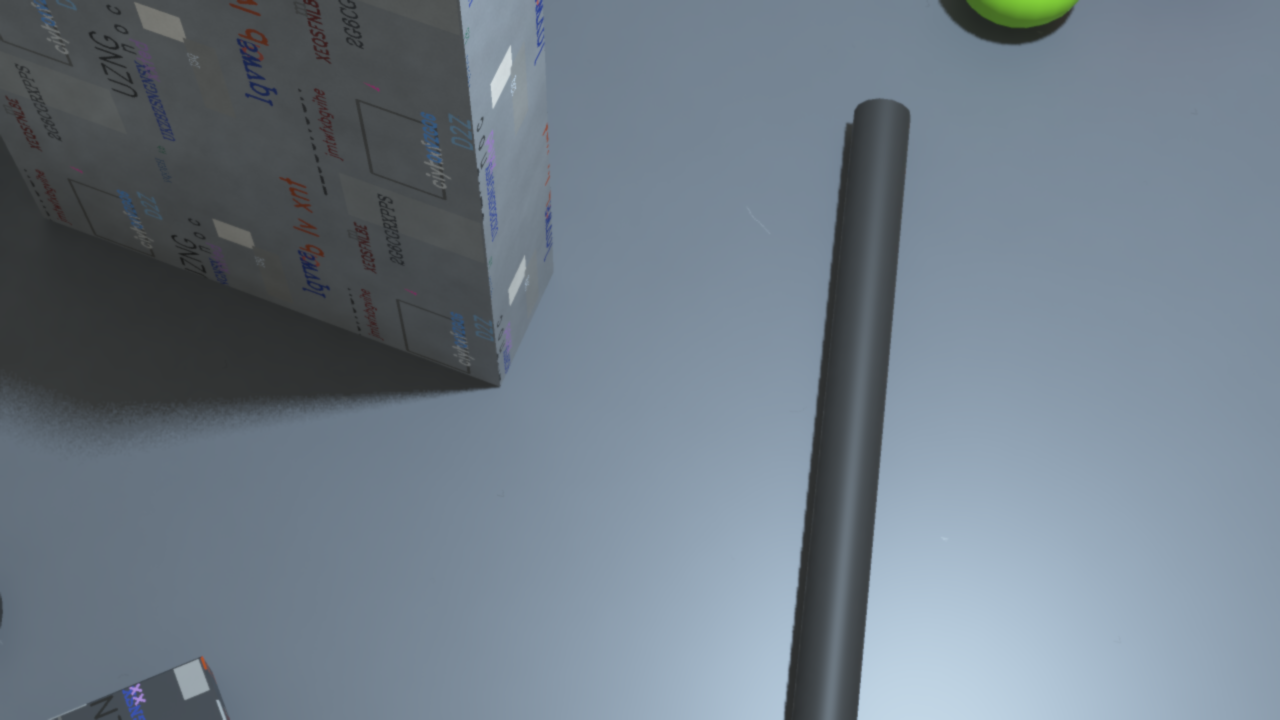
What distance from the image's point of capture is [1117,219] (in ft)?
2.830

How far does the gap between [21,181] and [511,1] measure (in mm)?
328

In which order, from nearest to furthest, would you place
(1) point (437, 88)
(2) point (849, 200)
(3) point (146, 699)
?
(1) point (437, 88), (3) point (146, 699), (2) point (849, 200)

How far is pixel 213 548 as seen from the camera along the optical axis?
790 mm

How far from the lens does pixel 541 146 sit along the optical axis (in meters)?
0.740

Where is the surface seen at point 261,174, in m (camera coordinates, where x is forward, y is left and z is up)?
(0.728, 0.140, 0.069)

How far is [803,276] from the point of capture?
0.848 meters

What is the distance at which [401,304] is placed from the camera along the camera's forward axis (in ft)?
2.576

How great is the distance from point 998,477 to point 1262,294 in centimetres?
14.8

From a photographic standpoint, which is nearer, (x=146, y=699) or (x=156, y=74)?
(x=156, y=74)

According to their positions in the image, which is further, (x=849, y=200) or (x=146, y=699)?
(x=849, y=200)

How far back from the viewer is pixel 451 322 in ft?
2.566

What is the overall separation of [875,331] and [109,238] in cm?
32.8

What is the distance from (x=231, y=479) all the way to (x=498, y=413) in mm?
112

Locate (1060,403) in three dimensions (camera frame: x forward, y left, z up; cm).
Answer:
(82.5, -17.6, -1.8)

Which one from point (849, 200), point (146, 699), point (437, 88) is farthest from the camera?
point (849, 200)

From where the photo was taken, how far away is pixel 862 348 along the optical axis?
80.5 cm

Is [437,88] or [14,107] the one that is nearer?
[437,88]

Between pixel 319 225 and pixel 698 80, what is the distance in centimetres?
21.7

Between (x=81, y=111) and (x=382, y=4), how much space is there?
0.200 m

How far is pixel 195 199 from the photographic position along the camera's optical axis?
2.532ft

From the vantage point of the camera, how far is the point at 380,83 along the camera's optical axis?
2.080 ft

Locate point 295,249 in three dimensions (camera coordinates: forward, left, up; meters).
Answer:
(0.777, 0.136, 0.044)
